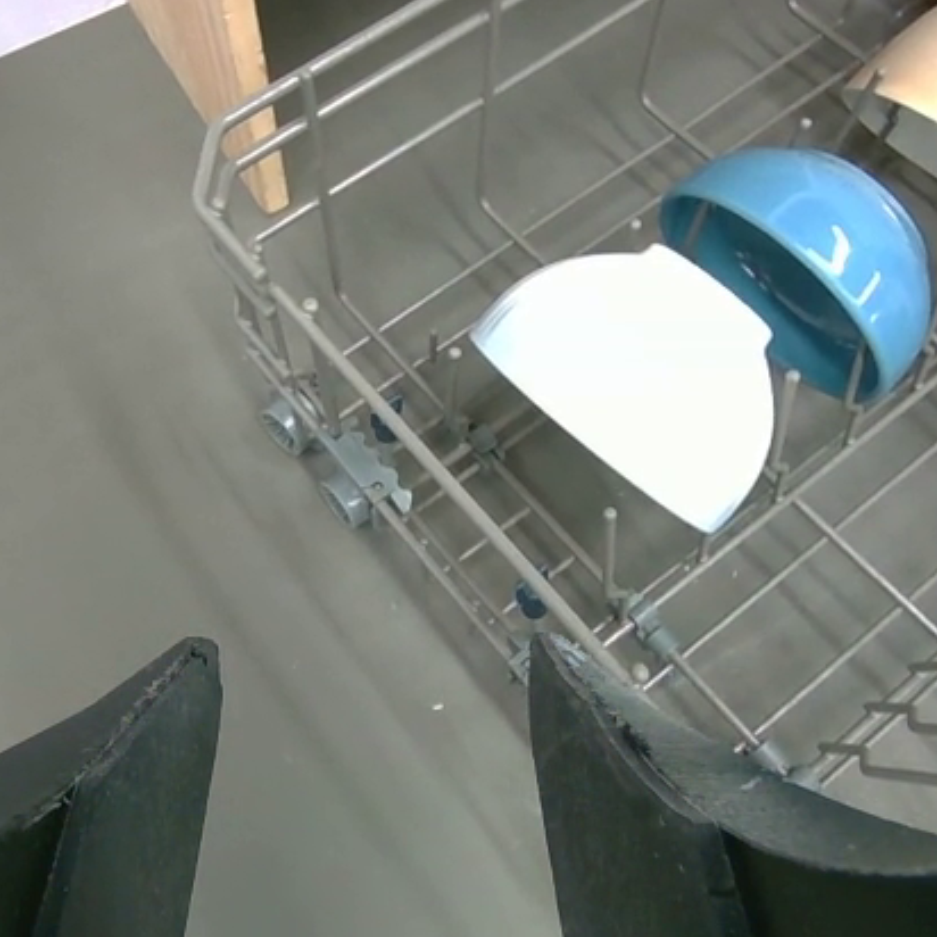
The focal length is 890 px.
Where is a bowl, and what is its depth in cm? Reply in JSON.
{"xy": [794, 228], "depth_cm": 30.5}
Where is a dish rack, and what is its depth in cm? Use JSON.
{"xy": [876, 626], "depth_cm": 38.3}
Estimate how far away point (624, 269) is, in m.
0.301
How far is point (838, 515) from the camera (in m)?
0.406
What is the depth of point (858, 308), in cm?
30.5
